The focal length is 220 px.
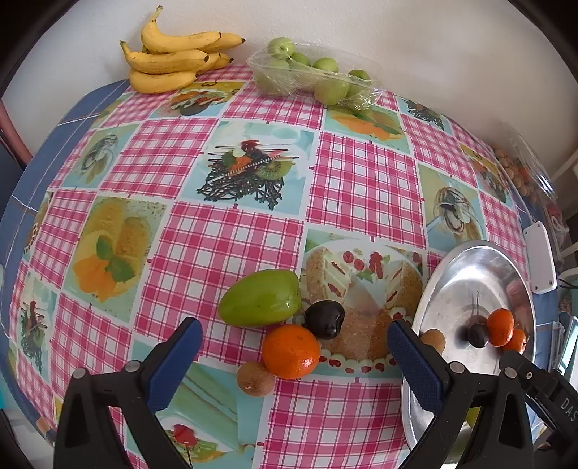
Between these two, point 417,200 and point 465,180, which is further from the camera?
point 465,180

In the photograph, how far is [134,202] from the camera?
182mm

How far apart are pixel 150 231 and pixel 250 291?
123 mm

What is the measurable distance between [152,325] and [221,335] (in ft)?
0.199

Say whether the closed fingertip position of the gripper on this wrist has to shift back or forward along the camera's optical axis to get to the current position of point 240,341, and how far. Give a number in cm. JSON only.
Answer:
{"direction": "forward", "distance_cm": 2.2}

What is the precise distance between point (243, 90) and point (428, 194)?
298 millimetres

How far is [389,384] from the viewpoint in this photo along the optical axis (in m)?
0.148

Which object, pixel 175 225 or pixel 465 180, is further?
pixel 465 180

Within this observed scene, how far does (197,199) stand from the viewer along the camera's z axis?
0.190 meters

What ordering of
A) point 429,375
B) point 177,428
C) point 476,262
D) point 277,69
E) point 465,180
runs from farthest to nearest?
point 465,180
point 277,69
point 476,262
point 177,428
point 429,375

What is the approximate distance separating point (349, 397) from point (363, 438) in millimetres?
44

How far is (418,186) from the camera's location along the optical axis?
0.221 meters

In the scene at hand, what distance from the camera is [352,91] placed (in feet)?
0.715

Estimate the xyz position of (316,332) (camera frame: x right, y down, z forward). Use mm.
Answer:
(16, 53, 145)

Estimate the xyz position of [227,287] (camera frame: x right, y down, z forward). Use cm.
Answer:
(-5.1, 2.6, 16.6)

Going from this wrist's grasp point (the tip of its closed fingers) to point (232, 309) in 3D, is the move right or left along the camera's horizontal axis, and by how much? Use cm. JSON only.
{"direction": "left", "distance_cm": 3.8}

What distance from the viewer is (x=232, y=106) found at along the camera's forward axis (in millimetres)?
240

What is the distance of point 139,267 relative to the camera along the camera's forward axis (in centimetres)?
16.3

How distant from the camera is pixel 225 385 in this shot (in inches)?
5.48

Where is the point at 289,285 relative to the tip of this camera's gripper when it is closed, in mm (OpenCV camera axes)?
(-2, -15, 10)

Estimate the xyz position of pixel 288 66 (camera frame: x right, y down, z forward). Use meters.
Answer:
(-0.007, -0.294, 0.255)

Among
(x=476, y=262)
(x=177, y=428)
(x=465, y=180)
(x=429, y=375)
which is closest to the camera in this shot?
(x=429, y=375)

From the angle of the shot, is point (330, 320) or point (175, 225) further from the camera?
point (175, 225)

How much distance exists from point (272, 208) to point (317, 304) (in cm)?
9.2

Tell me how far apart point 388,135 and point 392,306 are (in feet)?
0.725

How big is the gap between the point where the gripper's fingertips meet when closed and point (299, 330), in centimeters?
1.5

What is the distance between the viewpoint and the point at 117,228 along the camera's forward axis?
0.563 feet
